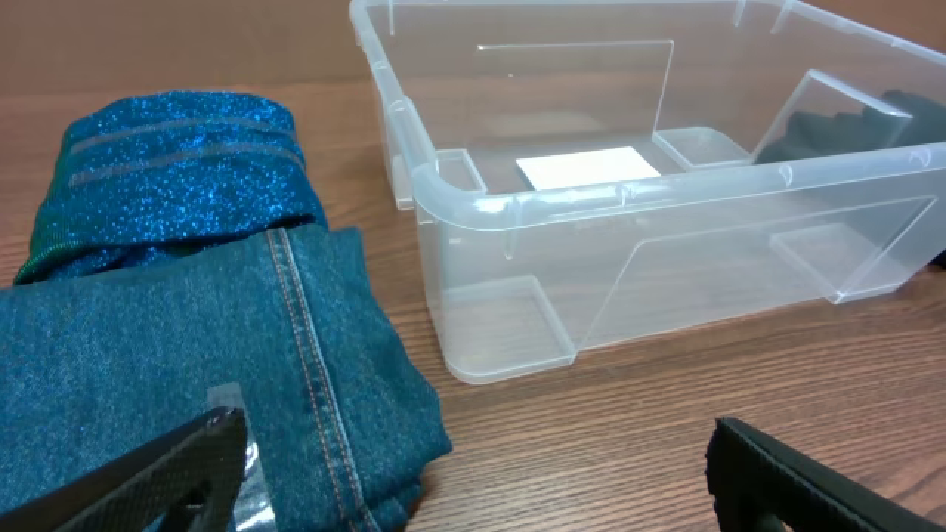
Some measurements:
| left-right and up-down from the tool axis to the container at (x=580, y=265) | Right: 0.048 meters and down: 0.022 meters. |
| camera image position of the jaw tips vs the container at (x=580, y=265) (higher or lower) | Lower. |
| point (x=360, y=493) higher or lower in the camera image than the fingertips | Lower. |
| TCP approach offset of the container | 0.125 meters. |
